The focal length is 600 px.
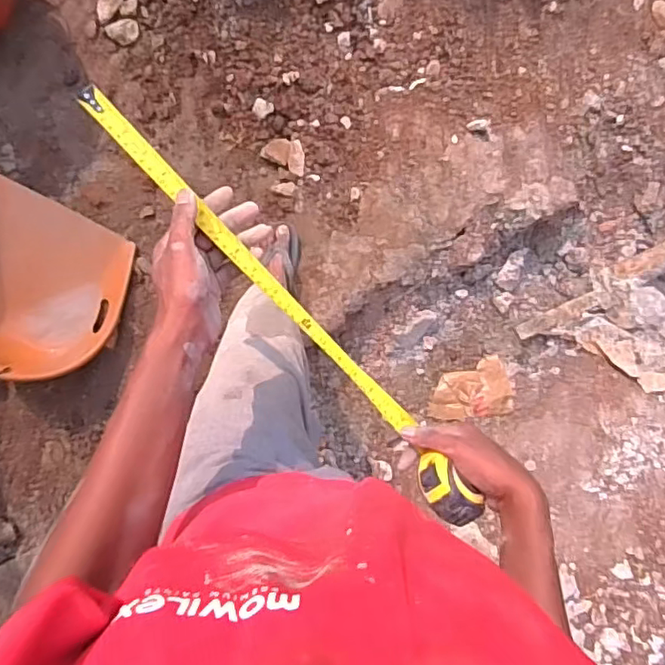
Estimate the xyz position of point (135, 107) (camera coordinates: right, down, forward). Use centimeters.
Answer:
(-45.4, -51.8, 137.6)

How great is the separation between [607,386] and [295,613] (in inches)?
55.89

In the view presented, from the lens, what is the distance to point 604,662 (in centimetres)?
138.7

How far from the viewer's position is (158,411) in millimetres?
497

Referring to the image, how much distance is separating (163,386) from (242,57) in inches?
42.71

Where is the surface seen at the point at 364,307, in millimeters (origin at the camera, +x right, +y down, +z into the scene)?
(80, -62, 1473)

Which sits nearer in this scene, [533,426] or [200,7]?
[200,7]

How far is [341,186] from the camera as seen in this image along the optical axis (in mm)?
1405

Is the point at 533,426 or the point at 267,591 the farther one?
the point at 533,426

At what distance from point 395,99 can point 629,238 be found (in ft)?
2.41

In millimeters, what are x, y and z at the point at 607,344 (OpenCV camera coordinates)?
(719, 31, 1557)

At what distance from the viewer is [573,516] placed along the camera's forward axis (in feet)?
4.72

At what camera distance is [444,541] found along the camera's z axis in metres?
0.44

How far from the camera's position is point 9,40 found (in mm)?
1376

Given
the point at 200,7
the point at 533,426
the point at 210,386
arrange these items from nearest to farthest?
the point at 210,386, the point at 200,7, the point at 533,426

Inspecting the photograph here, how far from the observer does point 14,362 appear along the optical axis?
4.300ft

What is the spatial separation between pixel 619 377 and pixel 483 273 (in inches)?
17.31

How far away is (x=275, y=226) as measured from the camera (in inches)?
54.38

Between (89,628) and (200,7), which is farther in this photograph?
(200,7)

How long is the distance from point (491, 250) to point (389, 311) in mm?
302

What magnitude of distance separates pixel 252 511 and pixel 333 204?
1.01 m

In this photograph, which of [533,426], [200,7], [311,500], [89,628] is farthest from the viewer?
[533,426]

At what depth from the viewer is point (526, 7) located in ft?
4.56
